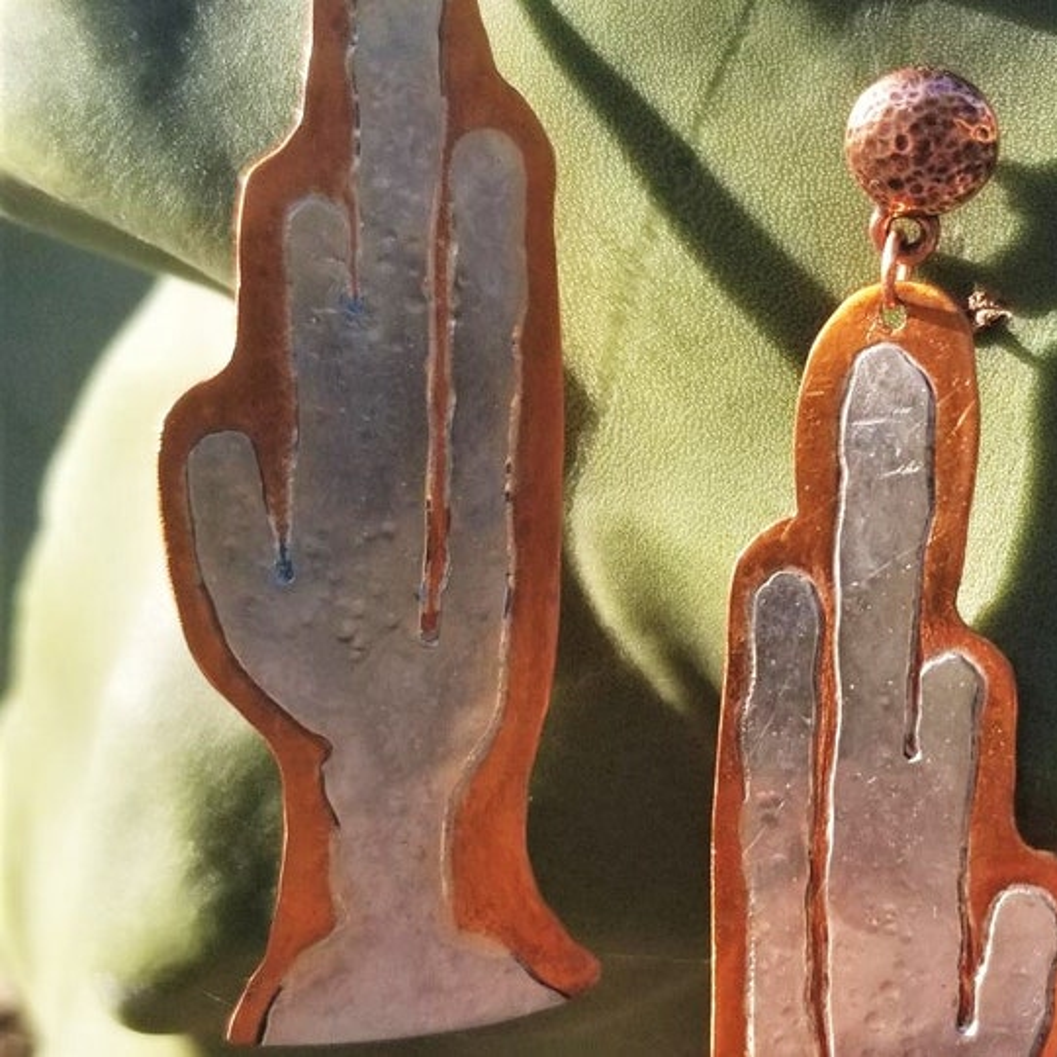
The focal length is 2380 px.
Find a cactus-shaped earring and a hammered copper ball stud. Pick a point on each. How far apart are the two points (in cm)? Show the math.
Cactus-shaped earring: at (885, 680), depth: about 14.4 cm
Hammered copper ball stud: at (920, 141), depth: about 13.7 cm
Gap in the image plane: about 3.1 cm
Depth gap = 14.4 - 13.7 = 0.7 cm
Distance = sqrt(gap in the image plane^2 + depth gap^2) = sqrt(3.1^2 + 0.7^2) = 3.2 cm
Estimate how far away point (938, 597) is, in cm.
14.2
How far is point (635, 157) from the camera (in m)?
0.151
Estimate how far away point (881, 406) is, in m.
0.141
